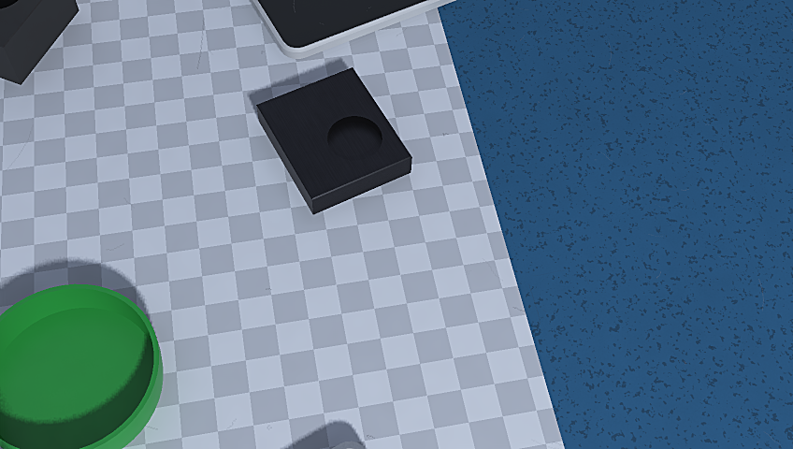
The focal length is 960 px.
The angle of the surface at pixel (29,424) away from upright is 90 degrees.
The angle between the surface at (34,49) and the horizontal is 90 degrees.
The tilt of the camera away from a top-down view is 31 degrees.
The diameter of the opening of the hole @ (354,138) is 0.03m.
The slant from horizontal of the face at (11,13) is 0 degrees.
